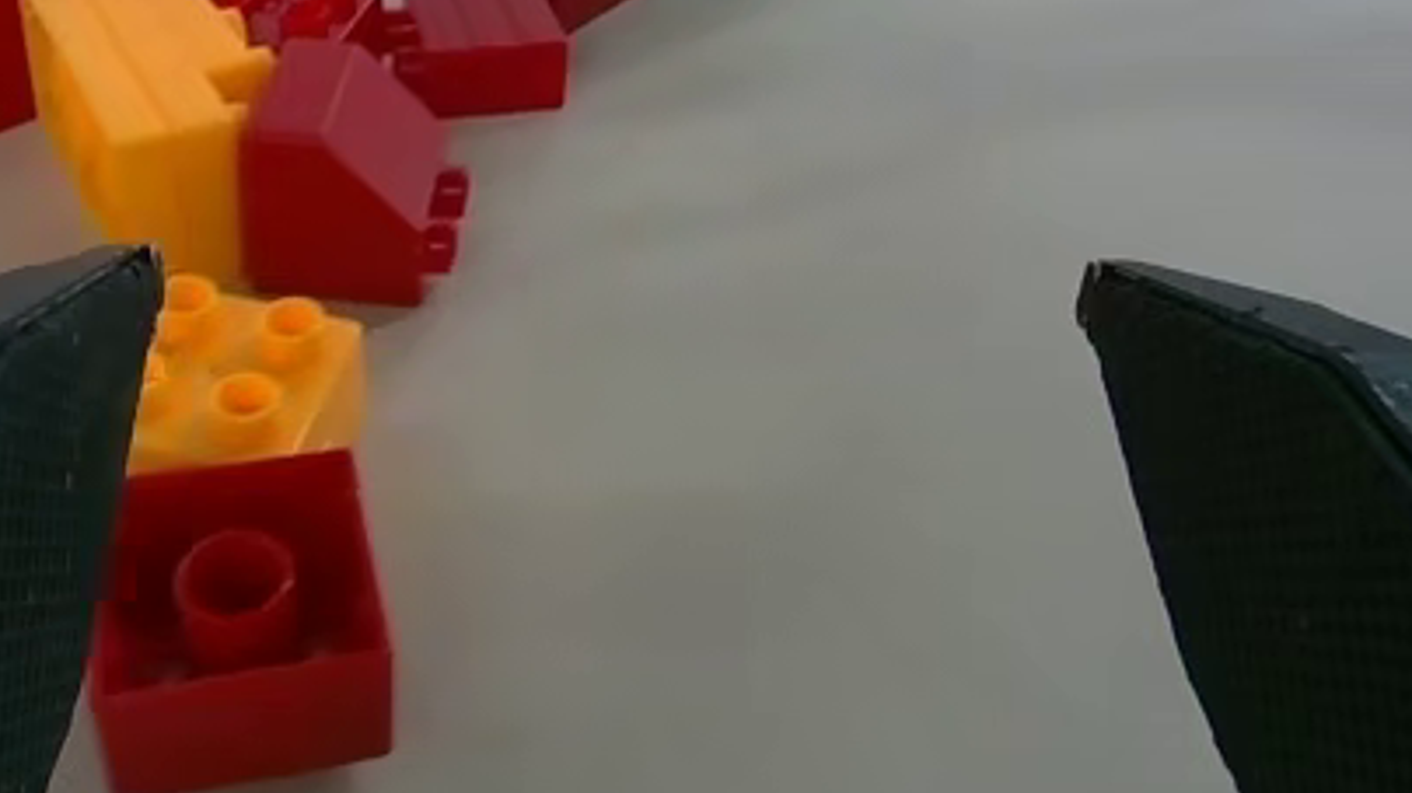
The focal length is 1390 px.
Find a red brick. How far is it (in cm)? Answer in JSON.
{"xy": [239, 616], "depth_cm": 13.9}
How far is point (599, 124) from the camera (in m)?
0.253
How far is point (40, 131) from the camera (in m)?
0.250
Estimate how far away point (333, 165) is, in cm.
19.9
